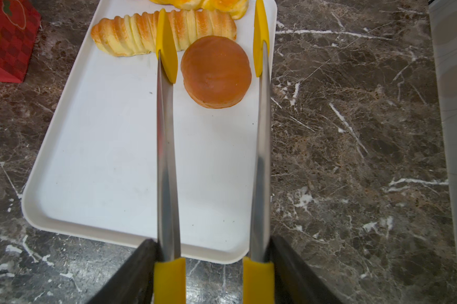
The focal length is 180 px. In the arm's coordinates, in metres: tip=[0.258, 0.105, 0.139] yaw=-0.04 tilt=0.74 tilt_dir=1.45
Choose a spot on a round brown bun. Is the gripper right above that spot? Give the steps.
Round brown bun: at (214, 63)
Spot straight below the gripper: (206, 219)
Gap right in the image ≈ 0.006 m
Gap up in the image ≈ 0.175 m
Image right, in the arm's axes = (cos(yaw), sin(yaw)) = (cos(-0.04), sin(-0.04)) = (0.999, -0.040)
Image up, in the arm's axes = (-sin(yaw), cos(yaw)) = (0.040, 0.999)
Move = gap right × image right + gap up × image up = 0.006 × (0.999, -0.040) + 0.175 × (0.040, 0.999) = (0.013, 0.175) m
New position = tip + move = (0.258, 0.105) + (0.013, 0.175) = (0.271, 0.280) m
Distance to move = √(0.013² + 0.175²) = 0.175 m
Lined up (within 0.02 m)? 0.175 ≥ 0.02, so no
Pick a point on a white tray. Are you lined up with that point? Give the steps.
White tray: at (90, 192)
Spot straight below the gripper: (206, 219)
Gap right in the image ≈ -0.142 m
Gap up in the image ≈ 0.028 m
Image right, in the arm's axes = (cos(yaw), sin(yaw)) = (cos(-0.04), sin(-0.04)) = (0.999, -0.040)
Image up, in the arm's axes = (-sin(yaw), cos(yaw)) = (0.040, 0.999)
Move = gap right × image right + gap up × image up = -0.142 × (0.999, -0.040) + 0.028 × (0.040, 0.999) = (-0.141, 0.034) m
New position = tip + move = (0.258, 0.105) + (-0.141, 0.034) = (0.117, 0.139) m
Distance to move = √((-0.141)² + 0.034²) = 0.145 m
Lined up (within 0.02 m)? 0.145 ≥ 0.02, so no
